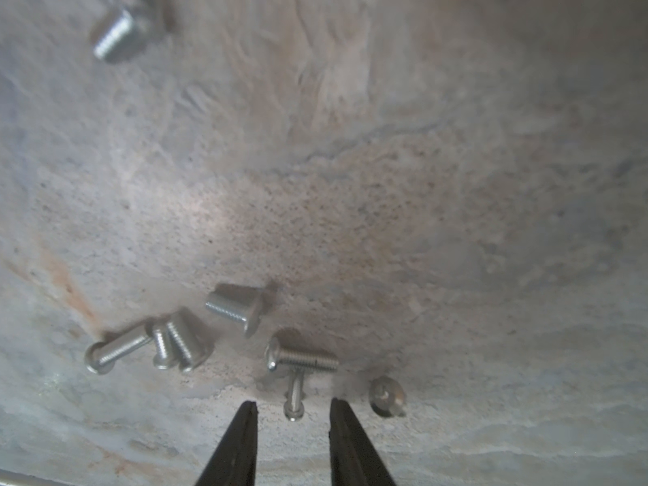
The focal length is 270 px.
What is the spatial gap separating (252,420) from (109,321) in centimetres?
5.5

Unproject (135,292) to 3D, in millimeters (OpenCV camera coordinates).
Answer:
(-57, 14, 76)

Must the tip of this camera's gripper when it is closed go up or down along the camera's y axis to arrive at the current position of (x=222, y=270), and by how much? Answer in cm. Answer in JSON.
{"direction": "up", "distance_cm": 4.8}

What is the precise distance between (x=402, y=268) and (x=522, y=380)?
6.3 cm

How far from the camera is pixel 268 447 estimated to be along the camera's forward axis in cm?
11.5

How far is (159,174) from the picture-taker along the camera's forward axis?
0.202 ft

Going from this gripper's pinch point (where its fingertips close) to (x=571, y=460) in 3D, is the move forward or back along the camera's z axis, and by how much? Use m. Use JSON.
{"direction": "forward", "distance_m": 0.032}

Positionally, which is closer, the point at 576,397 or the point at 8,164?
the point at 8,164

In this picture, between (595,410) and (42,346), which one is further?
(595,410)

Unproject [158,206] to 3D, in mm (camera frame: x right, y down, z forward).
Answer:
(-42, -8, 65)

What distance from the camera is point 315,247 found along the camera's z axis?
2.85 inches

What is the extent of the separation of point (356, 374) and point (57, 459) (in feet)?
0.52

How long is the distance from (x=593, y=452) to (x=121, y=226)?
0.19 m

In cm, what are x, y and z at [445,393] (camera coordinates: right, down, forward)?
(4.3, 5.1, 10.1)

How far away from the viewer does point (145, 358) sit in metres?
0.09

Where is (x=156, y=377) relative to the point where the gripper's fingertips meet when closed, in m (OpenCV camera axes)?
(-0.052, -0.009, 0.001)

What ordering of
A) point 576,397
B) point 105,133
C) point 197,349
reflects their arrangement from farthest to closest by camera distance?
1. point 576,397
2. point 197,349
3. point 105,133

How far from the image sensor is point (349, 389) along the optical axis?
9.9cm

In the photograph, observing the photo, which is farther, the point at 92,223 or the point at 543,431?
the point at 543,431

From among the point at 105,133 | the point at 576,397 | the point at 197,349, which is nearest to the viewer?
the point at 105,133

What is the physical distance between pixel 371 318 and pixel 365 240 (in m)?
0.03

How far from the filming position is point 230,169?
0.06m

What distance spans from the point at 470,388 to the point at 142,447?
14.2 centimetres

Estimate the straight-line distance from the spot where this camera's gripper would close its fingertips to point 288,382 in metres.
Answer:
0.009

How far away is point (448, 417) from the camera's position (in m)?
0.11

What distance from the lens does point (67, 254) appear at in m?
0.07

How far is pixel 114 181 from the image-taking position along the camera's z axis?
61 millimetres
